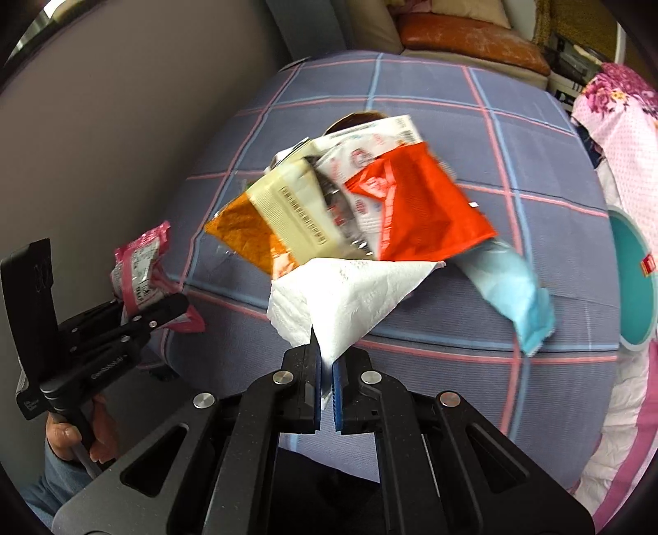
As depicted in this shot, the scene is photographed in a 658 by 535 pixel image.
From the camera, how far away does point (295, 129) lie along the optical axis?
0.311m

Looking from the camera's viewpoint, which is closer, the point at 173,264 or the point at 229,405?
the point at 229,405

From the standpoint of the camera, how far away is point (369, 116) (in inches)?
8.90

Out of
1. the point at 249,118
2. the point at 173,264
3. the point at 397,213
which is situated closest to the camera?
the point at 397,213

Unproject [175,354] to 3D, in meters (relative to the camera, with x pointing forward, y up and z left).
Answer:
(0.224, -0.094, 0.159)

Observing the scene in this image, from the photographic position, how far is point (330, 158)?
0.174 m

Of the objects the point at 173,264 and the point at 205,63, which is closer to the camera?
the point at 173,264

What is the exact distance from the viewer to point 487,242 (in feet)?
0.476

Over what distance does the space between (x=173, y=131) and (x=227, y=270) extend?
0.383 meters

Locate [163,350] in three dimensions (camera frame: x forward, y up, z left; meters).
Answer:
(0.229, -0.095, 0.180)

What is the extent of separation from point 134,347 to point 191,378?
10.0cm

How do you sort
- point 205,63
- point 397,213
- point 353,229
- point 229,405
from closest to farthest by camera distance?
1. point 229,405
2. point 397,213
3. point 353,229
4. point 205,63

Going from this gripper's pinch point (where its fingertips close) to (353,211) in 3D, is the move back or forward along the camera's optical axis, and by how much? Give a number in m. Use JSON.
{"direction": "forward", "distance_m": 0.044}

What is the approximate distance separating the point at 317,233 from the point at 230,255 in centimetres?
13.4

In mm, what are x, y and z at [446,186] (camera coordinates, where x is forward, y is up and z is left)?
(146, 52, -79)

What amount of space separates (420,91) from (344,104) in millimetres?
119

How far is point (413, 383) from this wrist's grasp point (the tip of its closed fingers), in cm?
8.8

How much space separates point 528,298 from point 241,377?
0.230 metres

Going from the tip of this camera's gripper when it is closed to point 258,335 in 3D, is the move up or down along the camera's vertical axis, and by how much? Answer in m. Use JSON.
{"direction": "down", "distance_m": 0.025}

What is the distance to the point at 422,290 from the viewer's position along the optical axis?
7.42 inches

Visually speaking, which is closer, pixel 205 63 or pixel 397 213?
pixel 397 213

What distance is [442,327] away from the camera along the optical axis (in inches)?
6.83

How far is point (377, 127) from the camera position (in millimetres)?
199

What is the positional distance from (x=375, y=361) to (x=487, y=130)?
299mm

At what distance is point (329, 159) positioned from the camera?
173 millimetres

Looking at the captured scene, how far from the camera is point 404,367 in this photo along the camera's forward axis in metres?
0.170

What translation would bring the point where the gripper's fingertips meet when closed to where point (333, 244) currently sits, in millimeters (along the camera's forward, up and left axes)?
(27, 50, -5)
